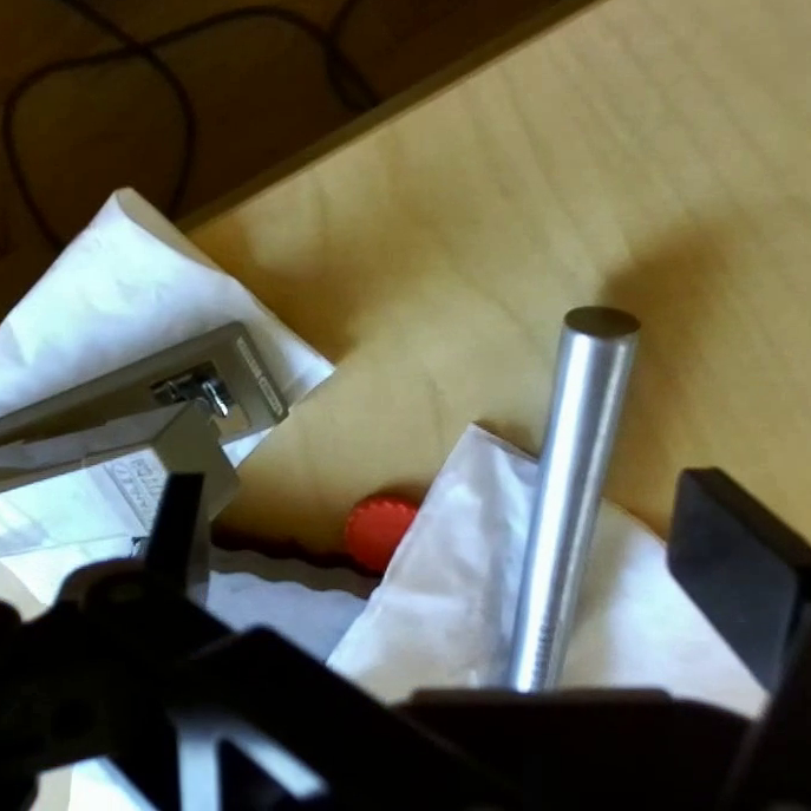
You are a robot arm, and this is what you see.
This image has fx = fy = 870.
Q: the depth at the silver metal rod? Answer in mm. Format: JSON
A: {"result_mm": 244}
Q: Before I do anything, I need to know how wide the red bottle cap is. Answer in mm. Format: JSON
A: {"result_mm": 20}
